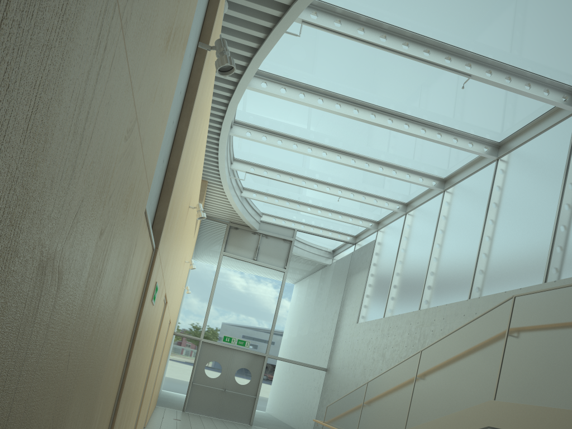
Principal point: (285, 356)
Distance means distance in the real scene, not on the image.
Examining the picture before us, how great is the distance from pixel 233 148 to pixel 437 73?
188 inches

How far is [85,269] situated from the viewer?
4.16 ft

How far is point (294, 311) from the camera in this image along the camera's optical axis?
1438cm

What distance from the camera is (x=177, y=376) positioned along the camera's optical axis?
13594 mm

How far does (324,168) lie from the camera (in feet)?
33.6

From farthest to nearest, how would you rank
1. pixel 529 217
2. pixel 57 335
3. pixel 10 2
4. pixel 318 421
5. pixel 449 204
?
pixel 449 204, pixel 318 421, pixel 529 217, pixel 57 335, pixel 10 2

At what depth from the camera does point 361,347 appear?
40.1ft

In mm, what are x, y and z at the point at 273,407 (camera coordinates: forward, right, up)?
(14202, -376, -1524)

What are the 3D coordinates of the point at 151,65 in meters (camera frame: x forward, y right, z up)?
(1.48, -0.42, 0.91)

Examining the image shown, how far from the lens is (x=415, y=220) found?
10918 mm

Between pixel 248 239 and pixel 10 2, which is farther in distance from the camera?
pixel 248 239

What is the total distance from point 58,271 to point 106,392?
1627mm

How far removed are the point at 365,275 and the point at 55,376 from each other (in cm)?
1250

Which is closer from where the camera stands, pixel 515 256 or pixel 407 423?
pixel 407 423

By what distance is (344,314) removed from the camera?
557 inches

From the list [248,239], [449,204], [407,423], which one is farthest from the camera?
[248,239]

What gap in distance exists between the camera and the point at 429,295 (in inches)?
371

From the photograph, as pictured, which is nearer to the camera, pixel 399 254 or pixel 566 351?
pixel 566 351

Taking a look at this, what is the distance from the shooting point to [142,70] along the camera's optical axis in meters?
1.37

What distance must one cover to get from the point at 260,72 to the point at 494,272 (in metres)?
4.76

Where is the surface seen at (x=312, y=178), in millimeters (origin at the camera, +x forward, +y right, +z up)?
(10913, 610, 4095)

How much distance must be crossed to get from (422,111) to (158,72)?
7.07 meters

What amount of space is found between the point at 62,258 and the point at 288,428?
44.2 feet
